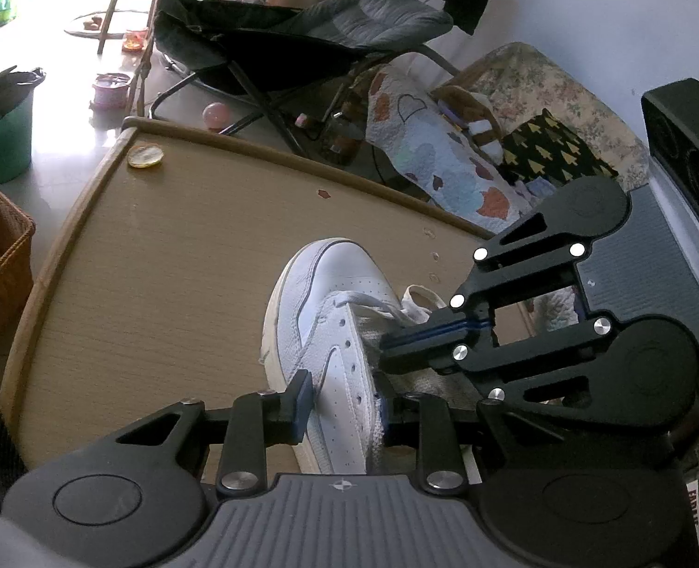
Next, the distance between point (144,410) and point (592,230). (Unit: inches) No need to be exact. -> roughly 9 inches
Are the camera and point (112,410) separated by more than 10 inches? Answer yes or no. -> no
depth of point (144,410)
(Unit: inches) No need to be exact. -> roughly 6 inches
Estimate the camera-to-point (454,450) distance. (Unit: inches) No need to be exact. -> roughly 3 inches
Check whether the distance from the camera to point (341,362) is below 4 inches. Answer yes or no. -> no
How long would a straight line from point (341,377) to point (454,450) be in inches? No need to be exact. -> roughly 4 inches
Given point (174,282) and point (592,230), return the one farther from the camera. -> point (174,282)
